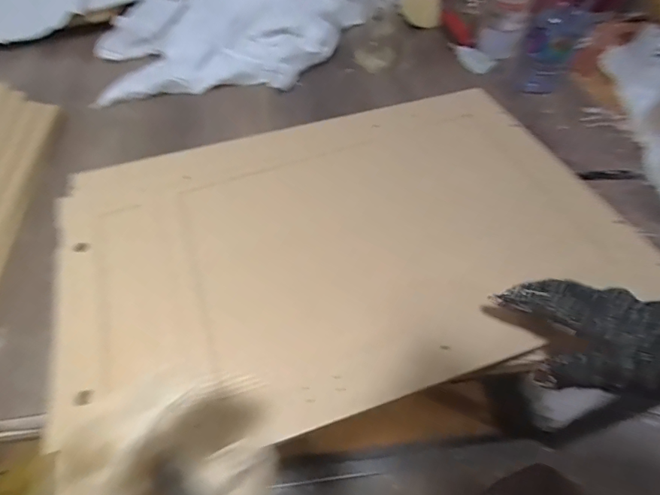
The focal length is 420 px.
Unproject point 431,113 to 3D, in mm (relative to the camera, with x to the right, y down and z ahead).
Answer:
(147, -202, 633)

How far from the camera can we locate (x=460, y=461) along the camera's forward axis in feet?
3.738

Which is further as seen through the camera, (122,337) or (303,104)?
(303,104)

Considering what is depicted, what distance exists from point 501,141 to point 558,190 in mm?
98

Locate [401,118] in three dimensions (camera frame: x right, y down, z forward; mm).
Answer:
(102, -194, 628)

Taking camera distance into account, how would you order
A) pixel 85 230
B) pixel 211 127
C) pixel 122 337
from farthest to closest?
pixel 211 127, pixel 85 230, pixel 122 337

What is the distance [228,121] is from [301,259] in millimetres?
323

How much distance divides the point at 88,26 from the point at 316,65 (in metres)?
0.516

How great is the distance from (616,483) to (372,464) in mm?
580

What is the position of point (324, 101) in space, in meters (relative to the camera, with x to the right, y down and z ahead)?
(-0.014, -0.251, 0.709)

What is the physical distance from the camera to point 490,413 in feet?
3.882

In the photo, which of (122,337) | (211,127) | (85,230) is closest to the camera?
(122,337)

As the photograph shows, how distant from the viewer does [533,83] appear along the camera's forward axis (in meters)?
0.683

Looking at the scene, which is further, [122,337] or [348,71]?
[348,71]

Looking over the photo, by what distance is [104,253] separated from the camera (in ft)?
1.568

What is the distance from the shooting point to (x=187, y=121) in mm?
677

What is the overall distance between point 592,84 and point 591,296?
0.480 metres

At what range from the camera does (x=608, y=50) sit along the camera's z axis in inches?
28.58

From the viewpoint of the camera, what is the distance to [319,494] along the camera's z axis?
110.4 cm

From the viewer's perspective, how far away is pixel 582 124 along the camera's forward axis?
2.170 feet

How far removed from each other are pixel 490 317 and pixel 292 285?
0.677 feet

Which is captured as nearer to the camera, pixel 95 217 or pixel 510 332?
pixel 510 332

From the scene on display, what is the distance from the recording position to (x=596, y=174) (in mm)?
605
